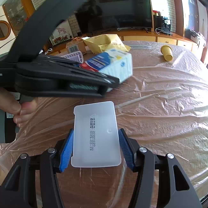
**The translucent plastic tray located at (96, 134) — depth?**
10.2 centimeters

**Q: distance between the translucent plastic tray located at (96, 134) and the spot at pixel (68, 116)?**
7.2 centimeters

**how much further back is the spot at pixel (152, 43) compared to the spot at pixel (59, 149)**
20.0 centimeters

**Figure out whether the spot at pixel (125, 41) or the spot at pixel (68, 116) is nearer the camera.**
The spot at pixel (68, 116)

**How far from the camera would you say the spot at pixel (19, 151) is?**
12.2 centimeters

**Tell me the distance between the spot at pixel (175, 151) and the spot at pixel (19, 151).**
26.5 centimeters

